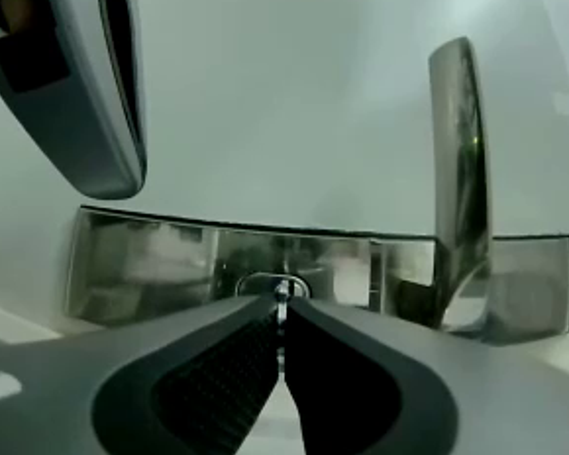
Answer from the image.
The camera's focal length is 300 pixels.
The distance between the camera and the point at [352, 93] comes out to 173 mm.
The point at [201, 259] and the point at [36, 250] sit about 116 mm from each other.
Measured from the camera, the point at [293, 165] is 172 mm away.
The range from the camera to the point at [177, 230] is 167 mm.
